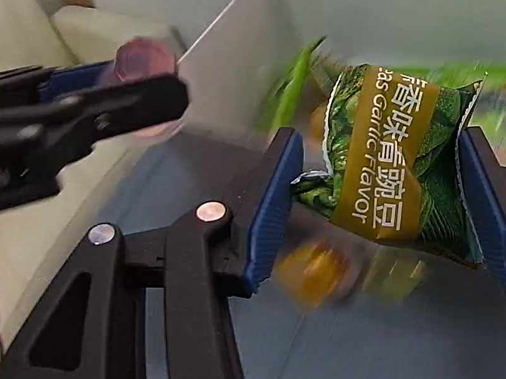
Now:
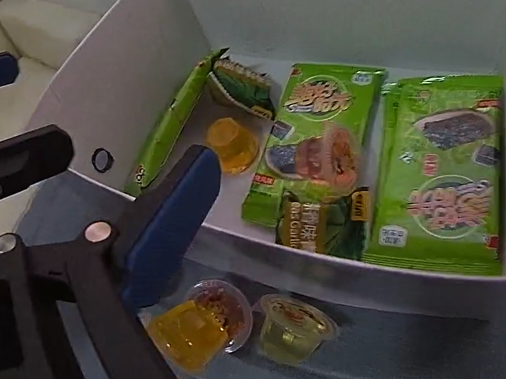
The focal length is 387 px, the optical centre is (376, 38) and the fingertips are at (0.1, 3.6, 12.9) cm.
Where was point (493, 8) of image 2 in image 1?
out of view
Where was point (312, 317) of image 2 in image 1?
[412, 262]
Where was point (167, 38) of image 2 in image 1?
[267, 39]
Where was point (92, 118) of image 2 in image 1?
[204, 106]
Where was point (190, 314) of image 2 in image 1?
[311, 257]
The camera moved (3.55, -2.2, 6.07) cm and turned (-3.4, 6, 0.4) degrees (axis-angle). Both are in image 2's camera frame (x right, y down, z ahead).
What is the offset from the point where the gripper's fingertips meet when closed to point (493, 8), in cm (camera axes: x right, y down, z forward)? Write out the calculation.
In image 1: out of view, so can't triangulate
Depth ≈ 27.3 cm
Right of the camera ≈ 8.6 cm
Down from the camera ≈ -2.2 cm
Offset = (right, down, depth) − fingertips = (8.6, -2.2, 27.3) − (0.1, 3.6, 12.9) = (8.5, -5.8, 14.4) cm
Would the fingertips close on that exact spot? no
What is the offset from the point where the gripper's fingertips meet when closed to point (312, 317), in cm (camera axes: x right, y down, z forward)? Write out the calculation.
In image 1: (412, 262)
Lens distortion: too large to triangulate
Depth ≈ 16.9 cm
Right of the camera ≈ -3.5 cm
Down from the camera ≈ 15.3 cm
Offset = (right, down, depth) − fingertips = (-3.5, 15.3, 16.9) − (0.1, 3.6, 12.9) = (-3.6, 11.7, 4.0) cm
Would the fingertips close on that exact spot? no
